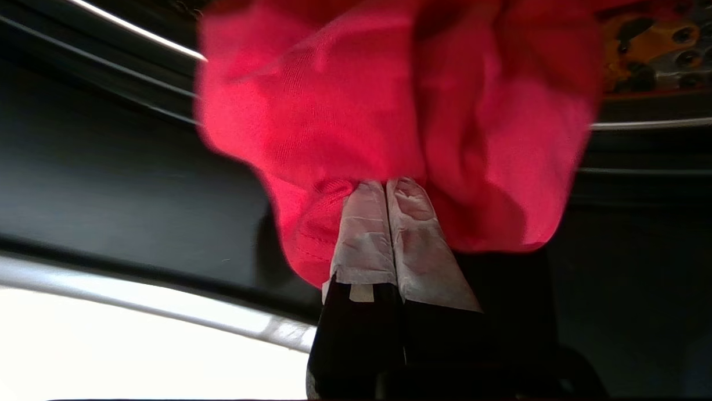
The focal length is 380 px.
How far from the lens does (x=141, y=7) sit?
0.148m

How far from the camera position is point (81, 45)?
0.147 m

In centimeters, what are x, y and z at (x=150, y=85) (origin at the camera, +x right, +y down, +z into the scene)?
(-8.8, -4.9, 15.7)

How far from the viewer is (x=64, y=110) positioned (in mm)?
151

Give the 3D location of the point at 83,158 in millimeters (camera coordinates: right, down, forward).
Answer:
(-116, -18, 156)

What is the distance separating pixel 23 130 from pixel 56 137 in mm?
11

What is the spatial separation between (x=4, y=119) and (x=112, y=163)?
39mm

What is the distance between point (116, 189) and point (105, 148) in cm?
1.9

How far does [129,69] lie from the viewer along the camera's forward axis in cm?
15.3

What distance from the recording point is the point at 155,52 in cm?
15.3

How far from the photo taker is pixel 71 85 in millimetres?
151

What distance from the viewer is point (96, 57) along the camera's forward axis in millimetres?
150

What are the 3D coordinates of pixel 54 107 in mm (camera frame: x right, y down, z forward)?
(-123, -38, 149)

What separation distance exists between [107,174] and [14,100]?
4.2 cm

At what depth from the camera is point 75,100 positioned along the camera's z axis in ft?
0.499

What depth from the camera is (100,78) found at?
0.153 metres
